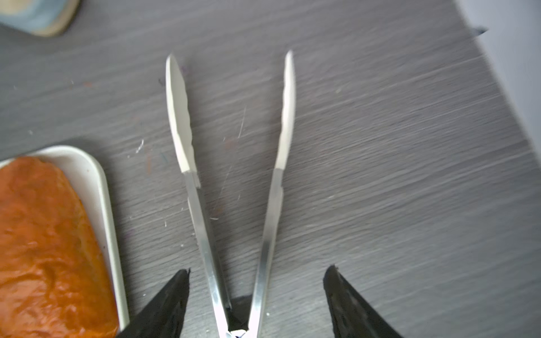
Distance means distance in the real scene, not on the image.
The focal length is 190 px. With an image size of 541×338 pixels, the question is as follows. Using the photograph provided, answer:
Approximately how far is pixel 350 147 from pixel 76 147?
24.1cm

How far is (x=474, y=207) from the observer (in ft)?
0.51

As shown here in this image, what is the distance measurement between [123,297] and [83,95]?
17.0 centimetres

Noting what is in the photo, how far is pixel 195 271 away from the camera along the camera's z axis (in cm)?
15.1

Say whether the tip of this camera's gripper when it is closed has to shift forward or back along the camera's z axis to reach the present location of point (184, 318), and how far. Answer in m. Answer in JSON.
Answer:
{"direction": "back", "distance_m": 0.027}

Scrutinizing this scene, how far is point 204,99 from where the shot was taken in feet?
0.57

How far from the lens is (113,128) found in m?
0.17

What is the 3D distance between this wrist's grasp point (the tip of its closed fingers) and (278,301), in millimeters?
71

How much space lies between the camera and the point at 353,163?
16.3 cm

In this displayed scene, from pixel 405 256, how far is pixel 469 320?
0.06 metres

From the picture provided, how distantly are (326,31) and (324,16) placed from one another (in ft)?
0.05

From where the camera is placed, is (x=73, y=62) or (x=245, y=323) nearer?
(x=245, y=323)

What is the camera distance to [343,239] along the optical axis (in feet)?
0.50

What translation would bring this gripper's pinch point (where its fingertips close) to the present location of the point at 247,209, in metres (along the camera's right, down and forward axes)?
(-0.008, -0.021, 0.064)

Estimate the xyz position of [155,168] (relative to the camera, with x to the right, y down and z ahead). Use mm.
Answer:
(-89, -2, 164)

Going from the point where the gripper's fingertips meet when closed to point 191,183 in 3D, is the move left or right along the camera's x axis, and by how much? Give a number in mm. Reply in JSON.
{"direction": "left", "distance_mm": 48}

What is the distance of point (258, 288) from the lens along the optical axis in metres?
0.14

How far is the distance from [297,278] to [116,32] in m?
0.27

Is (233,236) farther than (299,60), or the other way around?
(299,60)

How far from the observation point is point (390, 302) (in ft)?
0.48

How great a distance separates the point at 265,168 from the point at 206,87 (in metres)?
0.09

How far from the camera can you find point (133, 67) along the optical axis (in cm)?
17.9

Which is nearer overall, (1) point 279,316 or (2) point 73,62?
(1) point 279,316

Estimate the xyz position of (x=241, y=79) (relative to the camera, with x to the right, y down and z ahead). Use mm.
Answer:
(-16, -80, 176)

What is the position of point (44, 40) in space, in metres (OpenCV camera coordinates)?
(-0.207, -0.119, 0.183)
